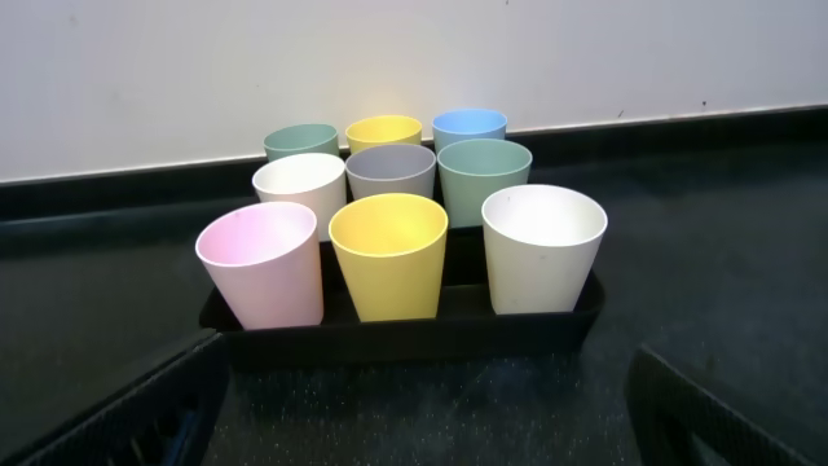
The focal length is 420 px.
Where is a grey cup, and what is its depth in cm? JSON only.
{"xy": [392, 167], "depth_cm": 36.9}
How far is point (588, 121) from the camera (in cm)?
47.6
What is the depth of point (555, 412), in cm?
24.4
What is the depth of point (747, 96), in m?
0.48
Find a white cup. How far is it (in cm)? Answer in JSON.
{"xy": [545, 221], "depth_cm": 29.0}
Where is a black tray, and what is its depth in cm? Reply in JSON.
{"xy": [467, 332], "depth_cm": 27.1}
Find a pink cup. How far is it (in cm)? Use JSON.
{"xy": [256, 246], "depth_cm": 29.2}
